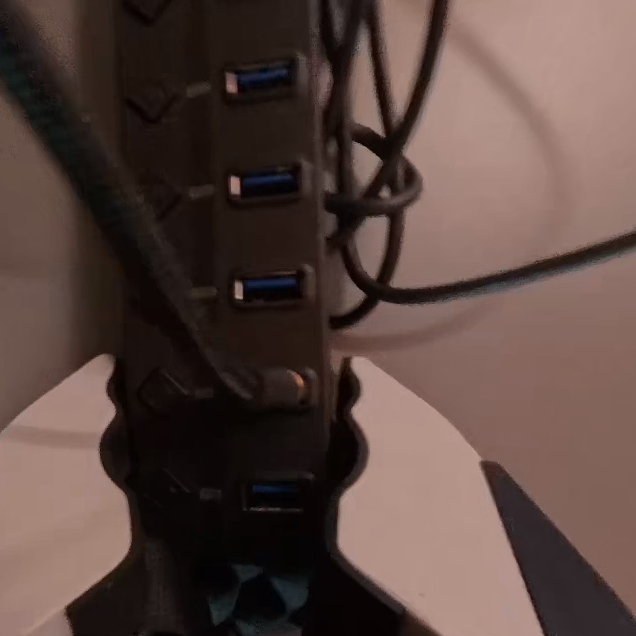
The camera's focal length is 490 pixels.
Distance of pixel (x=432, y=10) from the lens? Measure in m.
approximately 0.155 metres

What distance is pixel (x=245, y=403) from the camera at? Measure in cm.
approximately 10.0 centimetres

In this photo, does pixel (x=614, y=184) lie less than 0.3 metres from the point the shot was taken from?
yes

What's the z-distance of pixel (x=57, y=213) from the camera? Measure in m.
approximately 0.134 metres

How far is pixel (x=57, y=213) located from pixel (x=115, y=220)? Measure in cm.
approximately 6.6 centimetres

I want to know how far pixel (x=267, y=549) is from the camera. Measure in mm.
approximately 96 millimetres

